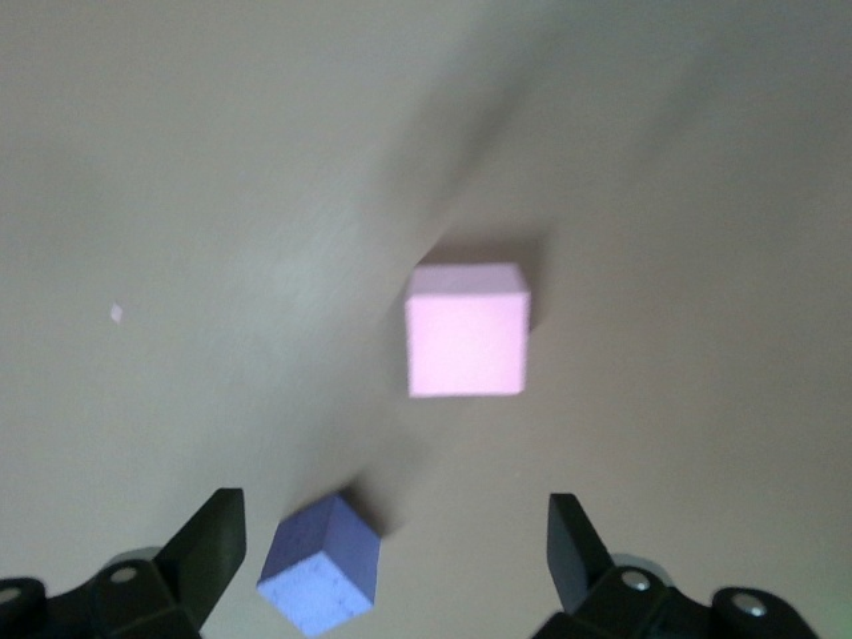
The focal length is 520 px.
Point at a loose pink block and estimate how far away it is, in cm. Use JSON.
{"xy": [465, 330], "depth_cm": 28.1}
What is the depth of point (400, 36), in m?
0.280
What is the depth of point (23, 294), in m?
0.339
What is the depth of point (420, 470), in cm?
38.9
